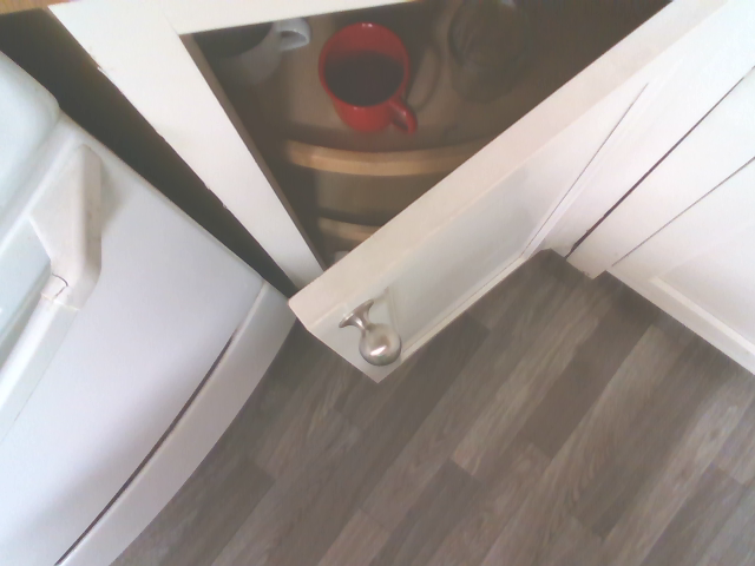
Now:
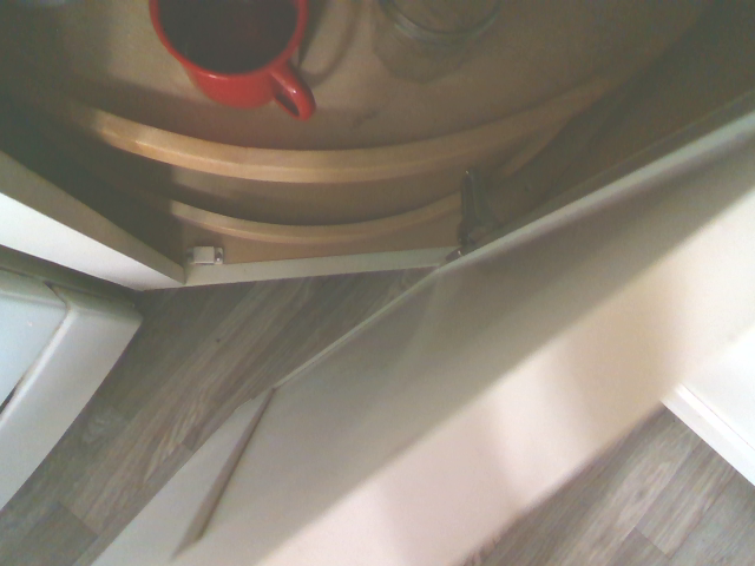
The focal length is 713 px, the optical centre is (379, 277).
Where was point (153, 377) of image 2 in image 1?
[309, 358]
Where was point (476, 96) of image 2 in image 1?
[523, 107]
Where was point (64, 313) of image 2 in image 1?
[261, 284]
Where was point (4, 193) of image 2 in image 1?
[262, 173]
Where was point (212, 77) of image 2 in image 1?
[355, 109]
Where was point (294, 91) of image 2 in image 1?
[404, 113]
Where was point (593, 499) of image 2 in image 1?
[672, 440]
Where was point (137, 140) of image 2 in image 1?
[312, 155]
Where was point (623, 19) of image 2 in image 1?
hidden
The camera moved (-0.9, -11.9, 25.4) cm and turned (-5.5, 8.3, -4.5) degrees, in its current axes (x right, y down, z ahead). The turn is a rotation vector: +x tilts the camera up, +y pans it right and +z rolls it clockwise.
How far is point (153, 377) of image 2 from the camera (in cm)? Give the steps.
In image 1: (309, 358)
Lens distortion: small
Corrected for the turn = (309, 358) rotated by (5.5, -8.3, 4.5) degrees = (200, 280)
Disparity in y = 280 - 377 = -97 px
Pixels from centre = 280 - 277 = 3 px
Depth = (focal length * move down - pixels from centre * move ahead) / disparity = (713 * (-11.9) - 3 * 25.4) / (-97) = (-8484.7 - 76.2) / (-97) = -8560.9 / (-97) = 88.3 cm
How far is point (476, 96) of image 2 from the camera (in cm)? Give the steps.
In image 1: (523, 107)
Lens distortion: small
Corrected for the turn = (523, 107) rotated by (5.5, -8.3, 4.5) degrees = (436, 45)
Disparity in y = 45 - 96 = -51 px
Pixels from centre = 45 - 277 = -232 px
Depth = (focal length * move down - pixels from centre * move ahead) / disparity = (713 * (-11.9) - (-232) * 25.4) / (-51) = (-8484.7 - (-5892.8)) / (-51) = -2591.9 / (-51) = 50.8 cm
